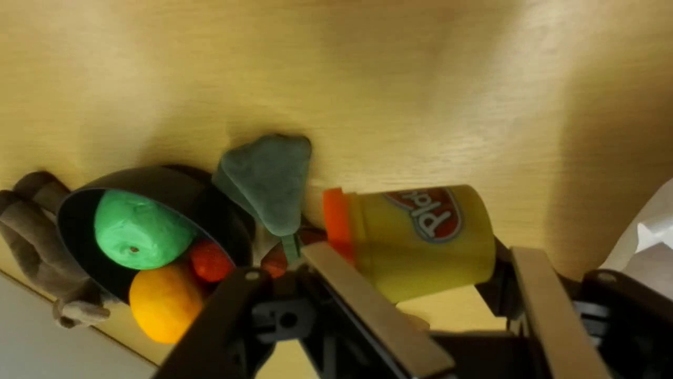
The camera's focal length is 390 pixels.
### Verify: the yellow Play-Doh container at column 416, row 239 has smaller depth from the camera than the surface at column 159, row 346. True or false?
true

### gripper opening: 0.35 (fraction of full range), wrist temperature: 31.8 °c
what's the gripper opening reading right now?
the gripper opening is 0.35 of its full range.

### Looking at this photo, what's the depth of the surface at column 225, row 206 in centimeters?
approximately 31.6 centimeters

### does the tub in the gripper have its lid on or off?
the lid is on.

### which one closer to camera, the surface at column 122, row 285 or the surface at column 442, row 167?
the surface at column 442, row 167

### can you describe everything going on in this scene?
a robot gripper is holding a yellow play-doh tub with an orange lid over a light wooden surface. to the left, a black bowl lies near green, orange and red round items, with grey plush-looking things around it. something white is partly in view at the right edge.

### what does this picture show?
it's a close-up from a gripper holding a play-doh tub above a wooden surface, with a black bowl, some colorful round items and soft grey toys nearby.

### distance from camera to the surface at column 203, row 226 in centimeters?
approximately 28.6 centimeters

